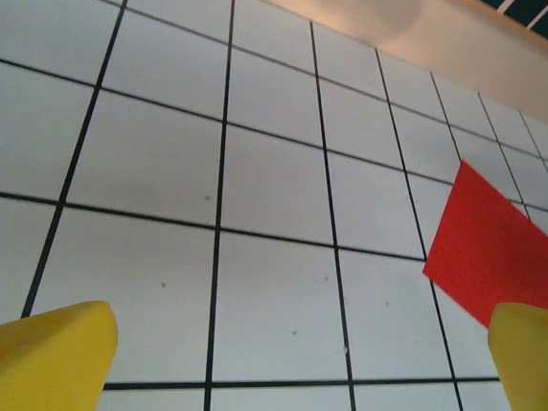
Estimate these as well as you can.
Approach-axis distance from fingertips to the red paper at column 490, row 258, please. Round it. about 0.26m
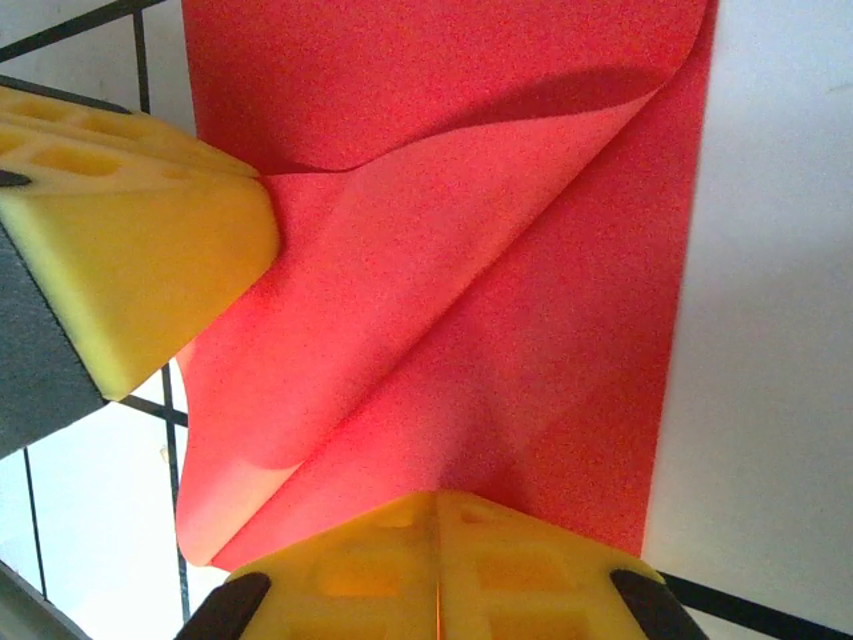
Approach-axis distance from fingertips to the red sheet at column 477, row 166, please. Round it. about 0.01m
